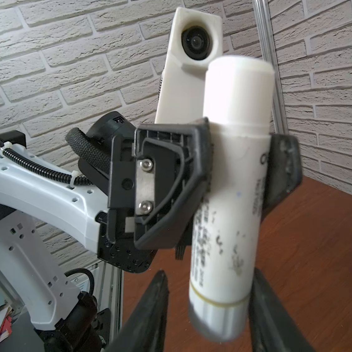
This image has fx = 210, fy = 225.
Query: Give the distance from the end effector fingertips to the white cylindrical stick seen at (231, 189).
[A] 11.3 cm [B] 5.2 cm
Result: B
